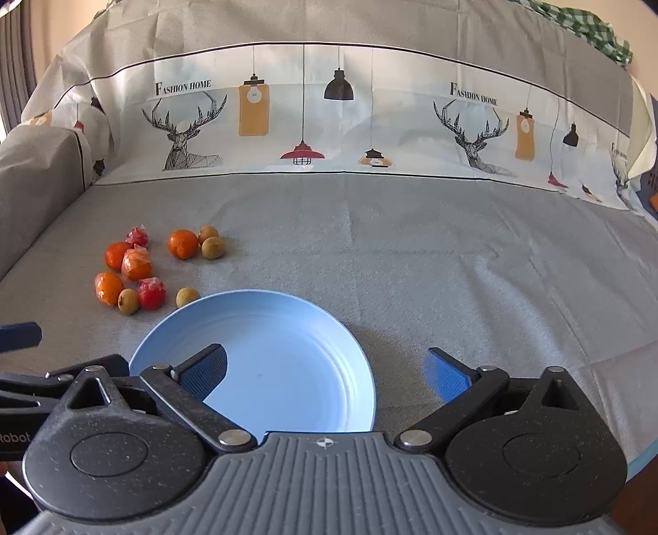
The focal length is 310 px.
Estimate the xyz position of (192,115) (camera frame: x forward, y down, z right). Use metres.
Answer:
(0.536, -0.334, -0.279)

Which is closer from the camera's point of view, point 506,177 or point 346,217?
point 346,217

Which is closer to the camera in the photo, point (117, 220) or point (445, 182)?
point (117, 220)

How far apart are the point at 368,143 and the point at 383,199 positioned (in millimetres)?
189

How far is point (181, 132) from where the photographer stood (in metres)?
0.545

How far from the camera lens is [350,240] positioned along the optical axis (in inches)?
14.97

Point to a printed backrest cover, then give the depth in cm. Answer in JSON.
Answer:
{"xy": [329, 115], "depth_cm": 55.1}

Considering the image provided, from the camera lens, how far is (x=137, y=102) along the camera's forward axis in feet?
1.615

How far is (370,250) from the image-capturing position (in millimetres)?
369

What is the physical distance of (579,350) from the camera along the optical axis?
0.849 ft

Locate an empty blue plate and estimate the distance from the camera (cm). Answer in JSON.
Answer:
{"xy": [288, 350], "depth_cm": 25.9}

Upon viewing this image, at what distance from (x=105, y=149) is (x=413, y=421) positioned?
29.15 inches

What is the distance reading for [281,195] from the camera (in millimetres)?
454

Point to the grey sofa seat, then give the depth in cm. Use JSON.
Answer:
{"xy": [452, 264], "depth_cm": 35.7}

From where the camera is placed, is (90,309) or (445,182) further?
(445,182)

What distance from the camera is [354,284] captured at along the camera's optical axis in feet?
1.078

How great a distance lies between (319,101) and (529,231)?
17.86 inches

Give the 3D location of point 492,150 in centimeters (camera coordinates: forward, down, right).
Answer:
(58.2, -28.4, 37.5)

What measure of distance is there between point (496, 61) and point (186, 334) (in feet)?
2.500

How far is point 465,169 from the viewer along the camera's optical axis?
54.5 centimetres
